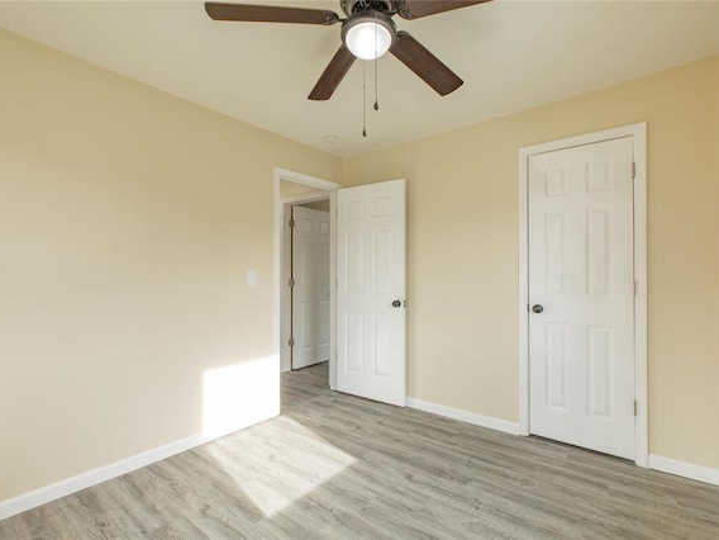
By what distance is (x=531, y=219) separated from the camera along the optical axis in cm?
285

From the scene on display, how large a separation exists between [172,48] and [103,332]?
1.70 metres

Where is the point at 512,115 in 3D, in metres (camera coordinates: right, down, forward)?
(1.18, -1.20, 2.96)

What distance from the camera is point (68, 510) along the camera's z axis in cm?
196

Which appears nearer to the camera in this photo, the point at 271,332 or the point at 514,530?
the point at 514,530

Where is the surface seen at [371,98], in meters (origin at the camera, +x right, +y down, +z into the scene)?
(0.08, -1.22, 2.69)

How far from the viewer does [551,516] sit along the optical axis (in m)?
1.94

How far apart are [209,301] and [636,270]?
9.54 feet

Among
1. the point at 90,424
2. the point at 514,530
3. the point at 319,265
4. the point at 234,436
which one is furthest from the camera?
the point at 319,265

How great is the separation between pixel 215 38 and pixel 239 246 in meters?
1.45

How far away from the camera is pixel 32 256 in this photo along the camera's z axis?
1.98 m

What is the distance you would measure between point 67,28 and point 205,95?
831 mm

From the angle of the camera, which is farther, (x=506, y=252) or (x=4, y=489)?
(x=506, y=252)

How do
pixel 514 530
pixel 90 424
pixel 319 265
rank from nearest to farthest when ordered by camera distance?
pixel 514 530 → pixel 90 424 → pixel 319 265

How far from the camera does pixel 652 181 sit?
241cm

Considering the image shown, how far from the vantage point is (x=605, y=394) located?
2563 mm

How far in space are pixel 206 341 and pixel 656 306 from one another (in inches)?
119

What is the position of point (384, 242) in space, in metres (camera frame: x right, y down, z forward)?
(0.23, -0.26, 3.56)

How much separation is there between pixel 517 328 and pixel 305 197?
2.63 m

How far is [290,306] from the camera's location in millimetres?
4703

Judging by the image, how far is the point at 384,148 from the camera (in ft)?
12.3

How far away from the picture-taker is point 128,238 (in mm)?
2355

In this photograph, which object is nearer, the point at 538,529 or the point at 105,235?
the point at 538,529
